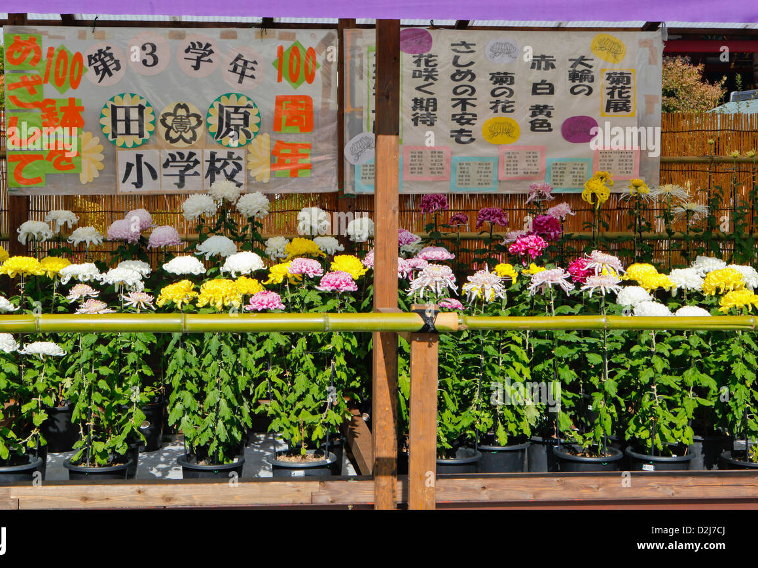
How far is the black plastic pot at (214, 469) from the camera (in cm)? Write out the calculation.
Edges: (177, 462), (244, 462)
Real size ≈ 33.0 cm
Apparent size = 244 − 177 = 67 px
Focal length ≈ 790 px
Depth = focal length × real size / apparent size = 790 × 33.0 / 67 = 389.1 cm
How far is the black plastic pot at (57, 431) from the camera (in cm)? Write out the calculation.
Edges: (60, 406), (60, 452)
Real size ≈ 26.7 cm
Apparent size = 452 − 406 = 46 px
Depth = focal length × real size / apparent size = 790 × 26.7 / 46 = 458.5 cm
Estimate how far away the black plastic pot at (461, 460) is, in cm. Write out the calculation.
Edges: (436, 461), (480, 460)
Real size ≈ 22.4 cm
Apparent size = √((480 − 436)² + (461 − 460)²) = 44 px
Depth = focal length × real size / apparent size = 790 × 22.4 / 44 = 402.2 cm
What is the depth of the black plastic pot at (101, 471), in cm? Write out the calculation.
Edges: (63, 465), (128, 469)
Real size ≈ 31.8 cm
Apparent size = √((128 − 63)² + (469 − 465)²) = 65 px
Depth = focal length × real size / apparent size = 790 × 31.8 / 65 = 386.5 cm
